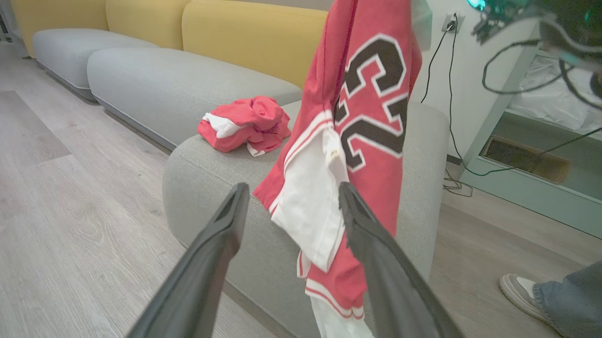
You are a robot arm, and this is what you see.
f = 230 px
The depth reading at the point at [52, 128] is 1.114 m.
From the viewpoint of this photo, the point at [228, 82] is 0.915 m away.
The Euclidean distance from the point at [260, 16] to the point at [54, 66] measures 1.559 m.
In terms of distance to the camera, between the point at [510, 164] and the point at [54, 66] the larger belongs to the point at [54, 66].
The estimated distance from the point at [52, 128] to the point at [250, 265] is 1.415 m.
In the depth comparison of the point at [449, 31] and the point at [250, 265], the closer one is the point at [250, 265].
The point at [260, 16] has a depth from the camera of 1.209 m.
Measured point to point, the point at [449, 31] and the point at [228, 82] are 1.129 m apart.
